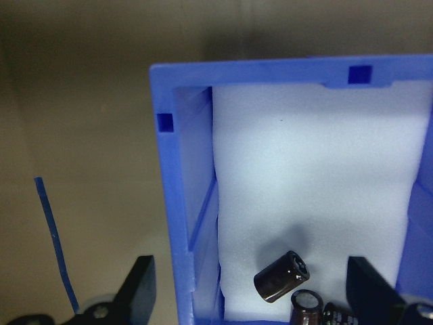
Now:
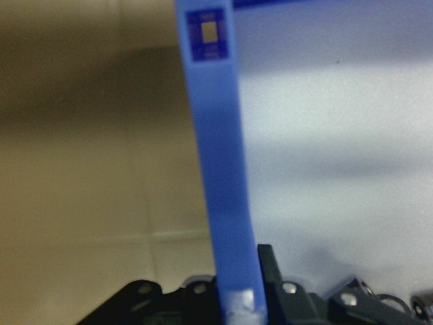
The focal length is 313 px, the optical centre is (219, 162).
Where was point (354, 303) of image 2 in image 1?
on the gripper
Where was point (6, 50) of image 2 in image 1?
out of view
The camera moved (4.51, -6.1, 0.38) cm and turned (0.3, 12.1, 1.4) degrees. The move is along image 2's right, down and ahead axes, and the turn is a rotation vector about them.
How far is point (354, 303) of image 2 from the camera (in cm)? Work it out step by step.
Same point in image 1: it moves with the camera, so can't triangulate
Depth ≈ 10.2 cm
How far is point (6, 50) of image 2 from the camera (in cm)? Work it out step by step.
Same point in image 1: out of view, so can't triangulate
Depth ≈ 24.5 cm
